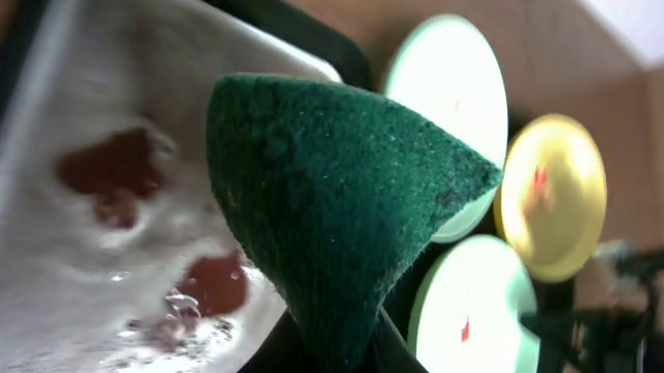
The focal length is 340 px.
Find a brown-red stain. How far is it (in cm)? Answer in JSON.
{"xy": [109, 171], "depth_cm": 17.5}
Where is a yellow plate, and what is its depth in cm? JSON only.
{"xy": [550, 203], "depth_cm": 41.8}
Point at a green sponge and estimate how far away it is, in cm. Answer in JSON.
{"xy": [342, 176], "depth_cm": 6.9}
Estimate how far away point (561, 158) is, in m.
0.414
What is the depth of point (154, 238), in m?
0.183
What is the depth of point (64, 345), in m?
0.157
